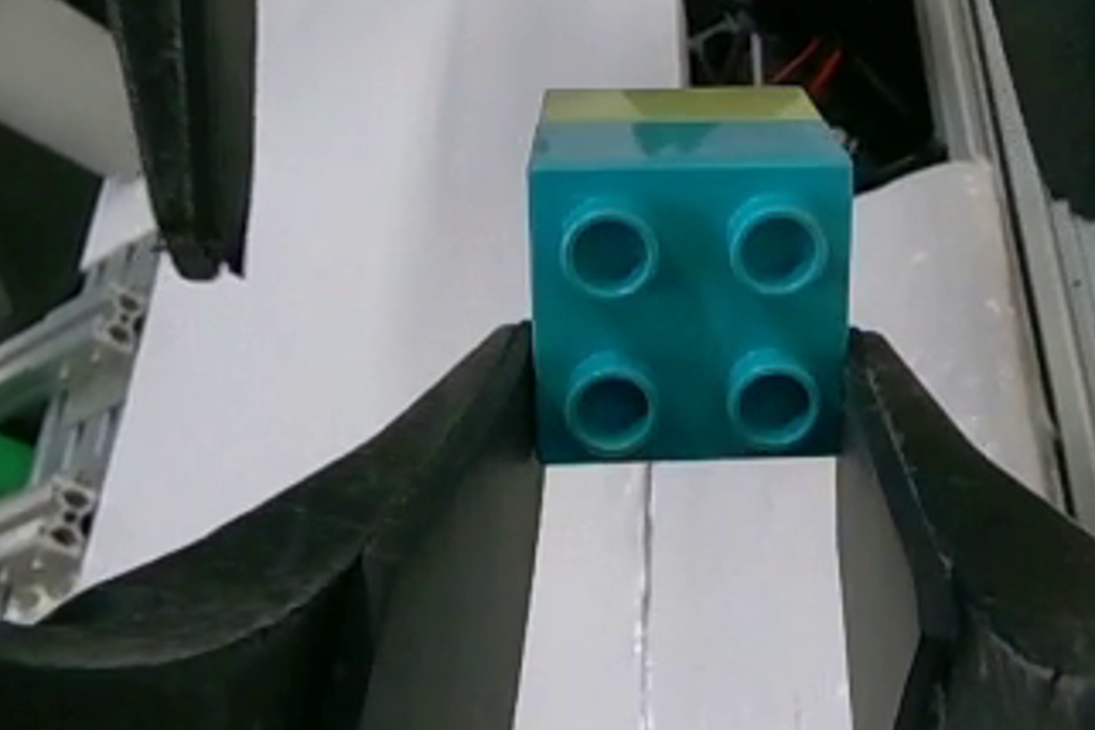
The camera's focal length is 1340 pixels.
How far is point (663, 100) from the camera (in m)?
0.150
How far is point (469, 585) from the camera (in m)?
0.106
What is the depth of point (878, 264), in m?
0.455
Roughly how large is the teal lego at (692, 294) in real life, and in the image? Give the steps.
Actual span ≈ 3.9 cm
Endpoints: (688, 93), (696, 458)
Span in pixels = √((696 − 688)² + (458 − 93)²) = 365 px
